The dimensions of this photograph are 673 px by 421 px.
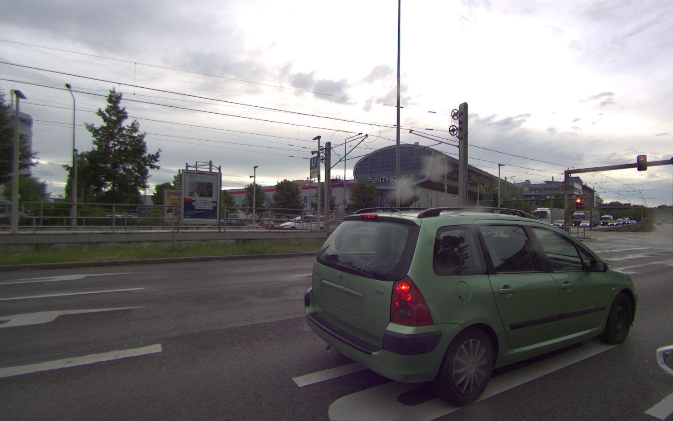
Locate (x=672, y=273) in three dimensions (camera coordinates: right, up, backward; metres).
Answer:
(8.67, -1.51, -8.96)

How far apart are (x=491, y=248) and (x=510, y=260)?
0.24 metres

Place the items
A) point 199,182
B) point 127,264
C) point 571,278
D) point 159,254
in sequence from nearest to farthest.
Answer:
point 571,278 < point 127,264 < point 159,254 < point 199,182

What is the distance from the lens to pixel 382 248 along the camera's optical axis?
2.46 metres

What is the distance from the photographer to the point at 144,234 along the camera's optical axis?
11674 mm

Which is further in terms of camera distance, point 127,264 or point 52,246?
point 52,246

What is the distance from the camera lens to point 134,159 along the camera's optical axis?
103 ft

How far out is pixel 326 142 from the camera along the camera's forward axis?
29.1m

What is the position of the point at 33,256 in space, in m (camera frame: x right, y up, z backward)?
(-7.57, -1.04, -8.55)

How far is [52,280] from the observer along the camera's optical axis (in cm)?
684

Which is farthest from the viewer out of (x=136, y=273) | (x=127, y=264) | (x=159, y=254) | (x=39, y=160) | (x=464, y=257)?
(x=39, y=160)

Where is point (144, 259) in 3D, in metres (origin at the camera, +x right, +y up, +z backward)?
(-5.32, -1.21, -9.46)

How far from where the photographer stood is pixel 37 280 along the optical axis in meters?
6.74

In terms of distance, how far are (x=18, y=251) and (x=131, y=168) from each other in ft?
81.5

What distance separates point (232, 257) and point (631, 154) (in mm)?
27846

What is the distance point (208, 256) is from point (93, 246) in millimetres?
3703

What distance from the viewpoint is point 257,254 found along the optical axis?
11.1m

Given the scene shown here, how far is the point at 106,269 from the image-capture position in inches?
317

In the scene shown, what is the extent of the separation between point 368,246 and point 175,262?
27.0 feet

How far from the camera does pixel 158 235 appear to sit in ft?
39.0

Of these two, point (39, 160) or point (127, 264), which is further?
point (39, 160)

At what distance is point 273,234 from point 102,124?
26572 millimetres

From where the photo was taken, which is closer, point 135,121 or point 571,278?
point 571,278
